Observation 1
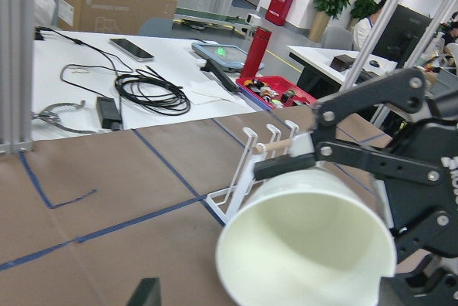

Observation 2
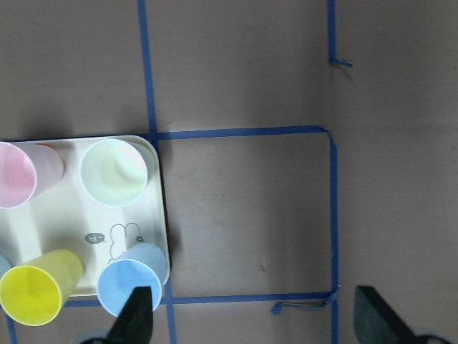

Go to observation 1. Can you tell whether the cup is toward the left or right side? right
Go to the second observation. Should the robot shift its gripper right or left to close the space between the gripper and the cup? left
